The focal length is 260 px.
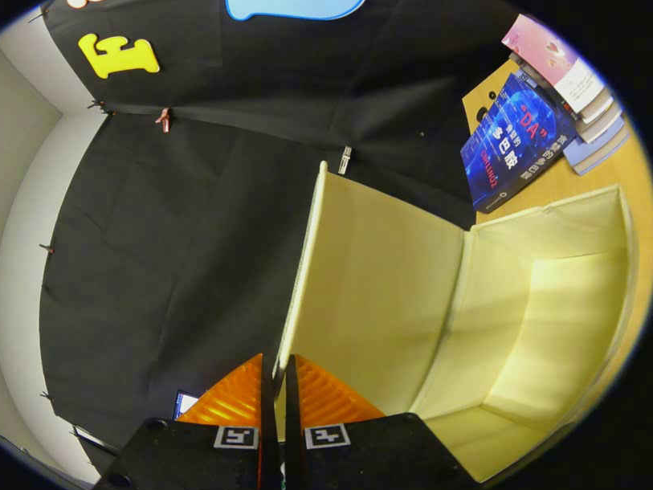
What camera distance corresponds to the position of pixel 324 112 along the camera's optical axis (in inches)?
29.92

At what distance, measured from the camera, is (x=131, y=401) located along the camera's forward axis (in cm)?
63.1

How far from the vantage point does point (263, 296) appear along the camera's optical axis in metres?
0.775

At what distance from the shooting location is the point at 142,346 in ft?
2.241

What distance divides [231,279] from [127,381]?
2.140ft

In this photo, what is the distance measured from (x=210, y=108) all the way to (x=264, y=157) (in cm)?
31.3

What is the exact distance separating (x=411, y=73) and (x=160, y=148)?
0.909 m

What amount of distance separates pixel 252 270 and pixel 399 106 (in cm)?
75.2

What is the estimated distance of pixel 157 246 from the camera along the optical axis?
0.748 metres

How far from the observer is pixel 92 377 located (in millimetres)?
605

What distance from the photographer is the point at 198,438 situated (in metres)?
0.053

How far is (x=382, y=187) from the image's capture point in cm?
86.2

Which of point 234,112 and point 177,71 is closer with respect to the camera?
point 177,71

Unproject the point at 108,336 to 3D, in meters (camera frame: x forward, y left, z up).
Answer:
(0.660, 0.772, -0.390)

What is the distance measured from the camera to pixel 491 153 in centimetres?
38.8

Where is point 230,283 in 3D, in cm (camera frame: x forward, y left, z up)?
(76.8, 29.2, -13.6)

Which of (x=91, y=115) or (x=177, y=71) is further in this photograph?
(x=91, y=115)

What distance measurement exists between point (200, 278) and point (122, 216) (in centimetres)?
41.9

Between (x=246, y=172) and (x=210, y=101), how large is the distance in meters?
0.350

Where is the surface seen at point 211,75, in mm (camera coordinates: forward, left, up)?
(604, 329, 620)
